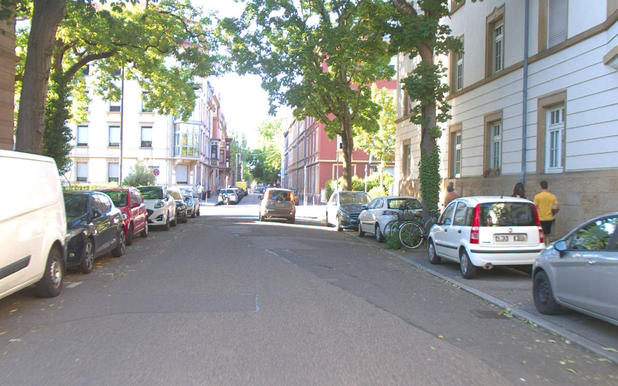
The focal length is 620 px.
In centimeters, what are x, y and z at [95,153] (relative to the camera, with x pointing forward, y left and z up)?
(6001, 2091, 366)

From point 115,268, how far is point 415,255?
24.7 ft

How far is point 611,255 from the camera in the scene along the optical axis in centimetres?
697

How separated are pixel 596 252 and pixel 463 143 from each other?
52.9 feet

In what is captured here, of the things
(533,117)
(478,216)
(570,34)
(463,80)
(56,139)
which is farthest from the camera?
(56,139)

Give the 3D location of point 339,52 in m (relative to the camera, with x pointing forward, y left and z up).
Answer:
(28.85, -1.43, 6.25)

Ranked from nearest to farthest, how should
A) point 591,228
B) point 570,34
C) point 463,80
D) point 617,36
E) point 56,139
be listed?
point 591,228 → point 617,36 → point 570,34 → point 463,80 → point 56,139

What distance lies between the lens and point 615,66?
44.2ft

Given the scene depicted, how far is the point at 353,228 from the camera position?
25.8 m

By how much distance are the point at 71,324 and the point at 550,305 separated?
615 cm

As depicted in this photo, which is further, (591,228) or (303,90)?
(303,90)

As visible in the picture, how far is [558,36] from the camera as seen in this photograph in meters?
16.4

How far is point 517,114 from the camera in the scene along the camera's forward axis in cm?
1842

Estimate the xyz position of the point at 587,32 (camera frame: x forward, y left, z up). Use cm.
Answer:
(1451, -649, 357)

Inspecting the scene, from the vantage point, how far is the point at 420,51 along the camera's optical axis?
17210 millimetres

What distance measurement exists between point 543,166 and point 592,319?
9.48 m

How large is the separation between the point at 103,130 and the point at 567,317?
188ft

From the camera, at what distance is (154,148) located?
5949cm

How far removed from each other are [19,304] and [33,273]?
632 mm

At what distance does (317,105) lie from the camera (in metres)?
33.8

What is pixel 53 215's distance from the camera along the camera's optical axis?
868 centimetres

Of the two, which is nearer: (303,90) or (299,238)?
(299,238)
